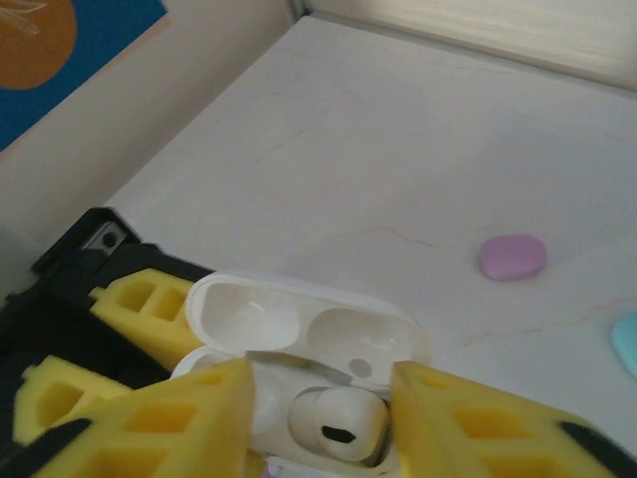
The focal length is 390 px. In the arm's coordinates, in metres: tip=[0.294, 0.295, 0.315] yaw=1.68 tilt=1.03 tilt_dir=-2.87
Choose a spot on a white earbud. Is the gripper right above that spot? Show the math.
White earbud: pixel (338, 423)
Spot straight below the gripper: (322, 379)
Error right in the image ≈ 0.005 m
Error up in the image ≈ -0.010 m
Image right, in the arm's axes = (cos(yaw), sin(yaw)) = (cos(1.68), sin(1.68)) = (-0.109, 0.994)
Image up, in the arm's axes = (-sin(yaw), cos(yaw)) = (-0.994, -0.109)
Move = error right × image right + error up × image up = 0.005 × (-0.109, 0.994) + (-0.010) × (-0.994, -0.109) = (0.009, 0.006) m
Goal = tip + move = (0.294, 0.295) + (0.009, 0.006) = (0.303, 0.301) m
Distance to move = √(0.009² + 0.006²) = 0.011 m
Lined up (within 0.02 m)? 0.011 < 0.02, so yes
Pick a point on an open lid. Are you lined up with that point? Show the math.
Open lid: pixel (309, 324)
Spot straight below the gripper: (322, 379)
Error right in the image ≈ -0.001 m
Error up in the image ≈ 0.011 m
Image right, in the arm's axes = (cos(yaw), sin(yaw)) = (cos(1.68), sin(1.68)) = (-0.109, 0.994)
Image up, in the arm's axes = (-sin(yaw), cos(yaw)) = (-0.994, -0.109)
Move = error right × image right + error up × image up = -0.001 × (-0.109, 0.994) + 0.011 × (-0.994, -0.109) = (-0.011, -0.002) m
Goal = tip + move = (0.294, 0.295) + (-0.011, -0.002) = (0.283, 0.293) m
Distance to move = √((-0.011)² + (-0.002)²) = 0.011 m
Lined up (within 0.02 m)? 0.011 < 0.02, so yes
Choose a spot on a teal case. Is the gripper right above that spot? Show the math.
Teal case: pixel (627, 344)
Spot straight below the gripper: (322, 379)
Error right in the image ≈ 0.186 m
Error up in the image ≈ 0.072 m
Image right, in the arm's axes = (cos(yaw), sin(yaw)) = (cos(1.68), sin(1.68)) = (-0.109, 0.994)
Image up, in the arm's axes = (-sin(yaw), cos(yaw)) = (-0.994, -0.109)
Move = error right × image right + error up × image up = 0.186 × (-0.109, 0.994) + 0.072 × (-0.994, -0.109) = (-0.092, 0.177) m
Goal = tip + move = (0.294, 0.295) + (-0.092, 0.177) = (0.202, 0.472) m
Distance to move = √((-0.092)² + 0.177²) = 0.199 m
Lined up (within 0.02 m)? 0.199 ≥ 0.02, so no
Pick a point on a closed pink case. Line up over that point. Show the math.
Closed pink case: pixel (512, 256)
Spot straight below the gripper: (322, 379)
Error right in the image ≈ 0.118 m
Error up in the image ≈ 0.161 m
Image right, in the arm's axes = (cos(yaw), sin(yaw)) = (cos(1.68), sin(1.68)) = (-0.109, 0.994)
Image up, in the arm's axes = (-sin(yaw), cos(yaw)) = (-0.994, -0.109)
Move = error right × image right + error up × image up = 0.118 × (-0.109, 0.994) + 0.161 × (-0.994, -0.109) = (-0.173, 0.100) m
Goal = tip + move = (0.294, 0.295) + (-0.173, 0.100) = (0.121, 0.395) m
Distance to move = √((-0.173)² + 0.100²) = 0.200 m
Lined up already (within 0.02 m)? 0.200 ≥ 0.02, so no
